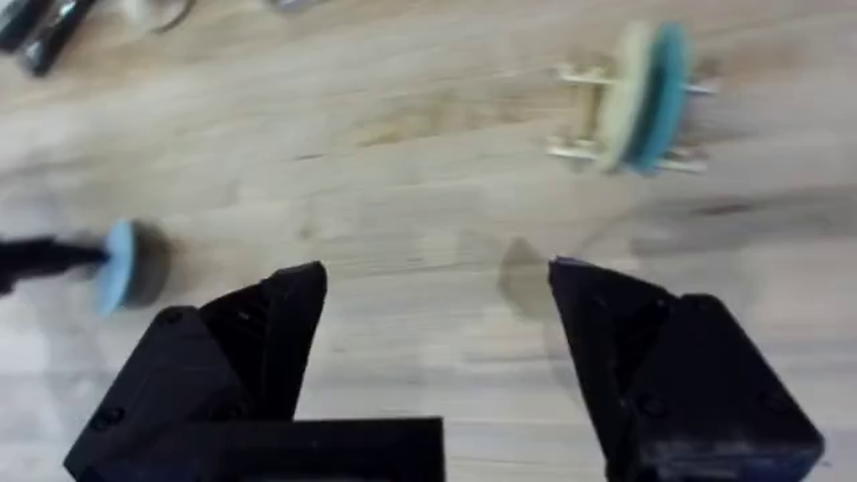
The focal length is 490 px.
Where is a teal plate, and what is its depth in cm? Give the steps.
Position in the image: (659, 125)
Edge pixels: (645, 172), (681, 25)
Apparent size = √((681 - 645)² + (172 - 25)²) = 151 px
Actual size ≈ 10.4 cm
Distance = focal length × actual size / apparent size = 490 × 10.4 / 151 = 33.7 cm
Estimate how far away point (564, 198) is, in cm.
45.5
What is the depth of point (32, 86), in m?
0.664
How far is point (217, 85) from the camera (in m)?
0.576
